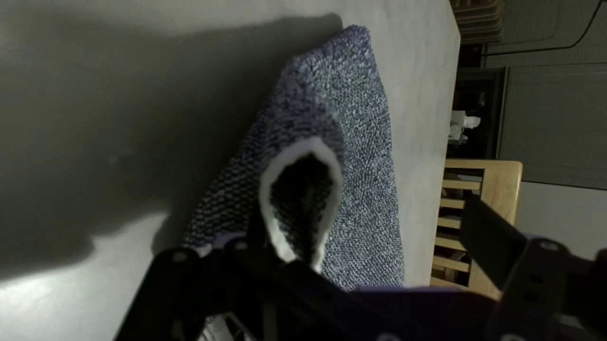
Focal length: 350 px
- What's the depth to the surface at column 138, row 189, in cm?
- 14.3 centimetres.
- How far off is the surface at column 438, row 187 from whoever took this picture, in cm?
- 71.0 centimetres.
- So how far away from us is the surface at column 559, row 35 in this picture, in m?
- 3.336 metres.
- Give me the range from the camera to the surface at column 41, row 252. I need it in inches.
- 4.6 inches.
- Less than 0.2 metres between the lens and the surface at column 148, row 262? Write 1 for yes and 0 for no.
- 1
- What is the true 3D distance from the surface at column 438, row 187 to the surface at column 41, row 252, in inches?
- 27.4 inches.
